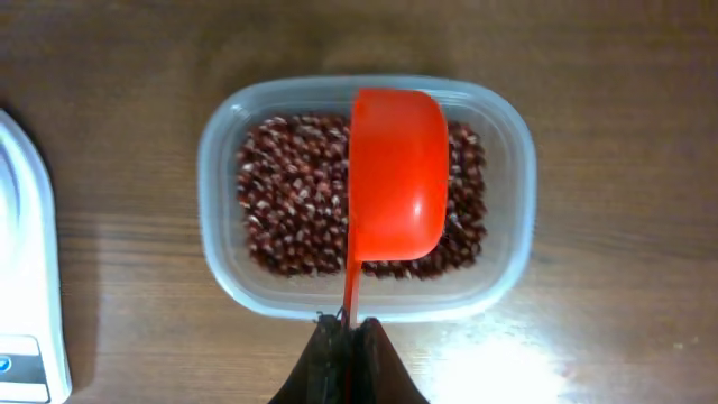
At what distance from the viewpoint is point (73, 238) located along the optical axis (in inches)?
10.01

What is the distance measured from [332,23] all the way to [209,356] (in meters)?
0.25

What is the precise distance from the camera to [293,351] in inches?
10.35

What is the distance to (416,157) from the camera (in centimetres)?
9.2

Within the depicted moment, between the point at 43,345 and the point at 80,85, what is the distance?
176 mm

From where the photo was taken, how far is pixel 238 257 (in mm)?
188

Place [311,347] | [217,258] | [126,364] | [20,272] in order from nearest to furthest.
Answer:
[311,347]
[217,258]
[20,272]
[126,364]

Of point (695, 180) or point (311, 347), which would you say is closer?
point (311, 347)

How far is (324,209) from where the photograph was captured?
0.664ft

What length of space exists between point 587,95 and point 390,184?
8.59 inches

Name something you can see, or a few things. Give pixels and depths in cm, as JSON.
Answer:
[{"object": "red scoop", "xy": [398, 174], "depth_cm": 9.1}]

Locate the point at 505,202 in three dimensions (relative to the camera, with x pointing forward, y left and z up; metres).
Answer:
(0.186, -0.076, -0.001)

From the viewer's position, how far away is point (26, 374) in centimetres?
24.7

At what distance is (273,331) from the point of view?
0.857ft

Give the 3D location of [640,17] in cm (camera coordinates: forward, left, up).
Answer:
(23.4, -18.4, 12.0)

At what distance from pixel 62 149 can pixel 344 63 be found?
0.663ft

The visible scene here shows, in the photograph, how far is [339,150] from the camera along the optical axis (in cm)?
19.9
